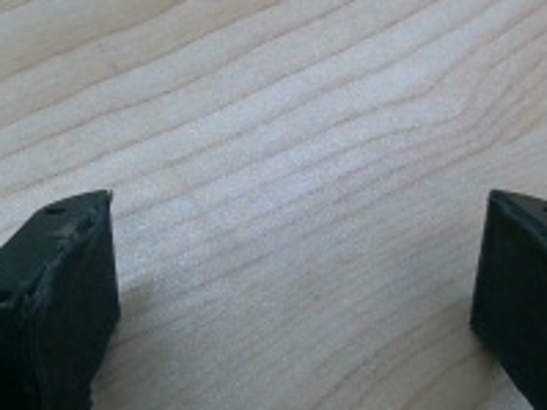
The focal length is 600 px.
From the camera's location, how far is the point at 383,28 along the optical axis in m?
0.14

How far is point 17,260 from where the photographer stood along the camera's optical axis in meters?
0.07

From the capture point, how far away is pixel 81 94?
127mm

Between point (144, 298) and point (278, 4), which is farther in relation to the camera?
point (278, 4)

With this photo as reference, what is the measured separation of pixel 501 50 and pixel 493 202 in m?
0.06

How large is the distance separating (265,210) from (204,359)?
31 millimetres

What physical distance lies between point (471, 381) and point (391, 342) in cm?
1.5

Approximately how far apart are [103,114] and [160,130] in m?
0.01

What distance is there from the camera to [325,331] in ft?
0.34

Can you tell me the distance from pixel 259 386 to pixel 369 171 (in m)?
0.05

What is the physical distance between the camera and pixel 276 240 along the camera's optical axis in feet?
0.36

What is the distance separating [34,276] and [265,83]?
2.98 inches

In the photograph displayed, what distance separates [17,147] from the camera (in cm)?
12.0

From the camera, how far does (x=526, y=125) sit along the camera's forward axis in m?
0.13

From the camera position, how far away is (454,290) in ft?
0.35

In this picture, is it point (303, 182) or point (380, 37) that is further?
point (380, 37)

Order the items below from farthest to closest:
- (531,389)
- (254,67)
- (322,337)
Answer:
1. (254,67)
2. (322,337)
3. (531,389)

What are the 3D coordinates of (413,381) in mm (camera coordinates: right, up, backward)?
(24, -30, -99)

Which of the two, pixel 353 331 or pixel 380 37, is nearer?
pixel 353 331

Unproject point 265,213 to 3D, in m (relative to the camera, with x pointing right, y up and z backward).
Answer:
(-0.002, -0.002, -0.114)

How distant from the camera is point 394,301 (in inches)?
4.19

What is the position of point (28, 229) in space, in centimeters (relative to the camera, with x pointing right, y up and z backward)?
(-3.3, -0.3, -8.0)

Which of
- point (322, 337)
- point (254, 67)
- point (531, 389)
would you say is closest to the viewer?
point (531, 389)
